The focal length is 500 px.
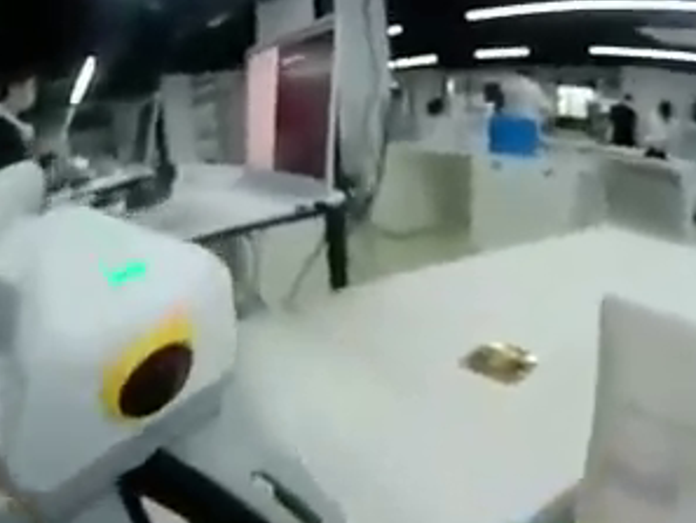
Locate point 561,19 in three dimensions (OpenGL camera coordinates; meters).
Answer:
(1.902, 2.415, -4.054)

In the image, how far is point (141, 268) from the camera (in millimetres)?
105

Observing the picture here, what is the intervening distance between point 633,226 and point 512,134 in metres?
1.32

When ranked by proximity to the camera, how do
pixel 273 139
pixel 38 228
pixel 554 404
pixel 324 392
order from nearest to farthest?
pixel 38 228 → pixel 554 404 → pixel 324 392 → pixel 273 139

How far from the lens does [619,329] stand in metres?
0.11

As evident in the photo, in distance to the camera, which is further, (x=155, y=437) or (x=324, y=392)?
(x=324, y=392)

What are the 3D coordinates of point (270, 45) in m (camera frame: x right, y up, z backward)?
(-0.133, 0.364, -0.771)

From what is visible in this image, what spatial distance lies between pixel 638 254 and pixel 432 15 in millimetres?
4361

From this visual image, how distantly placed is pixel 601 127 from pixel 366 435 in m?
4.82

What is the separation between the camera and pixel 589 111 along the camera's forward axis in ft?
14.08

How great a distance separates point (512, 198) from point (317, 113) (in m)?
2.33

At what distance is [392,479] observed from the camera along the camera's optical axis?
1.039 ft

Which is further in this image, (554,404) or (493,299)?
(493,299)

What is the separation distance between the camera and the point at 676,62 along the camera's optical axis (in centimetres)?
366.7

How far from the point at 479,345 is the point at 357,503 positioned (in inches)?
10.25

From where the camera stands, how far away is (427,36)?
14.983 feet

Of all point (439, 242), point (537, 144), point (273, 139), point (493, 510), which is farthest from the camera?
point (439, 242)

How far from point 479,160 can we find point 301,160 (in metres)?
2.45

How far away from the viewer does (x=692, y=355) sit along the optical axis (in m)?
0.10

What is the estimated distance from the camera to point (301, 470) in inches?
6.07

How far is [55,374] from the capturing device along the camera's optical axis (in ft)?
0.30

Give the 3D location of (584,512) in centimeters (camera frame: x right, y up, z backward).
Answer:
(7.2, -7.4, -12.5)

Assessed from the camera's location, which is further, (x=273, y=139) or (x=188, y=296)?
(x=273, y=139)
